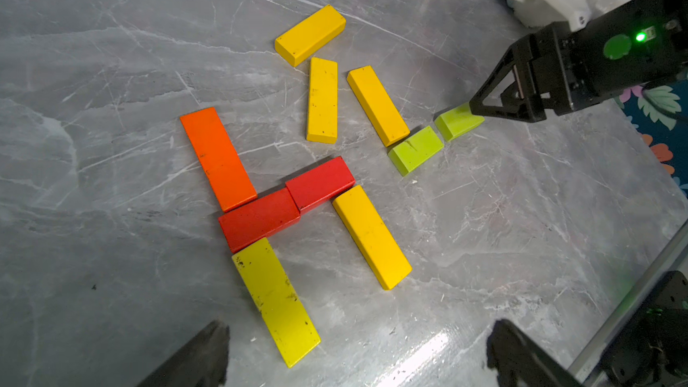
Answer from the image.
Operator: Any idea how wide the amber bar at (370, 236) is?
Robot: 3.2cm
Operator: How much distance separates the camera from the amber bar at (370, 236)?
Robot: 24.9cm
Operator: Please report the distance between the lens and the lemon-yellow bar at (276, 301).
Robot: 21.0cm
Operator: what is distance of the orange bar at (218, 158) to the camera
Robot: 23.2cm
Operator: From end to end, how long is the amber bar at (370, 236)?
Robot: 9.1cm
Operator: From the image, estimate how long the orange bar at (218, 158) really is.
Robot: 8.9cm
